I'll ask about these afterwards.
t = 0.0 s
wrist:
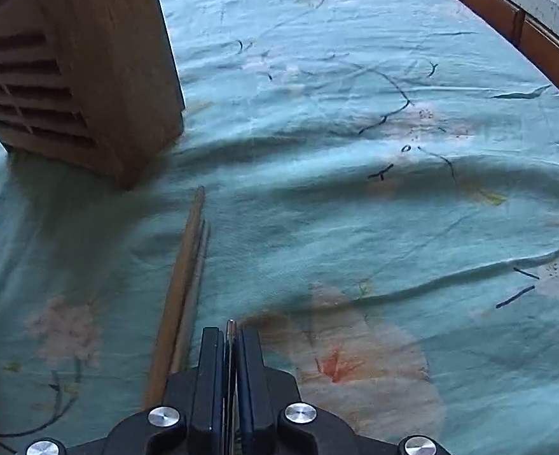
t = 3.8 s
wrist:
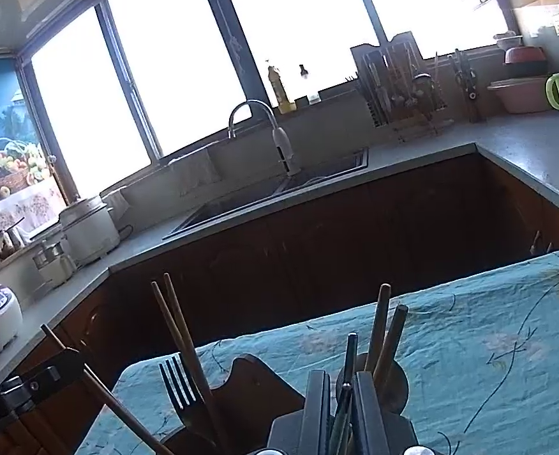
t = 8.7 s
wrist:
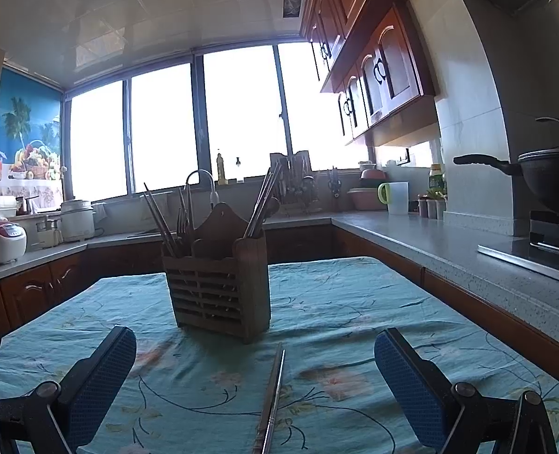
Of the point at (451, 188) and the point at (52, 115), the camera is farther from the point at (52, 115).
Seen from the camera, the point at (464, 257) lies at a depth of 45 centimetres.
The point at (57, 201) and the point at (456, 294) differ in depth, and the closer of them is the point at (456, 294).
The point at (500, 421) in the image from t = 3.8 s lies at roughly 28 centimetres from the camera.
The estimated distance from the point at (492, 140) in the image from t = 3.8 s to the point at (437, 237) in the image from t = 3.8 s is 36 centimetres.
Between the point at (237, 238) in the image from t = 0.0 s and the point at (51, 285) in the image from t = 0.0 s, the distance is 9 centimetres.
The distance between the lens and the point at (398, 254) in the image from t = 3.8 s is 124 centimetres.
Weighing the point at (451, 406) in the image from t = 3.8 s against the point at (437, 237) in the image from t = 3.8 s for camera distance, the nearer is the point at (451, 406) in the image from t = 3.8 s.
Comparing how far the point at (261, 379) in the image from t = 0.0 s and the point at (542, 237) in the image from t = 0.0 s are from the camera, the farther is the point at (542, 237) in the image from t = 0.0 s.
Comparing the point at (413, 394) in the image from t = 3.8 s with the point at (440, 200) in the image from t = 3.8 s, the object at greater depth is the point at (440, 200) in the image from t = 3.8 s.
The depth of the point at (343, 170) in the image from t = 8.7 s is 193 centimetres.
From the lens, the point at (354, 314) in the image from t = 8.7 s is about 41 centimetres away.
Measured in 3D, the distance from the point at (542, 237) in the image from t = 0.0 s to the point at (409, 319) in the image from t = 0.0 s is 8 centimetres.
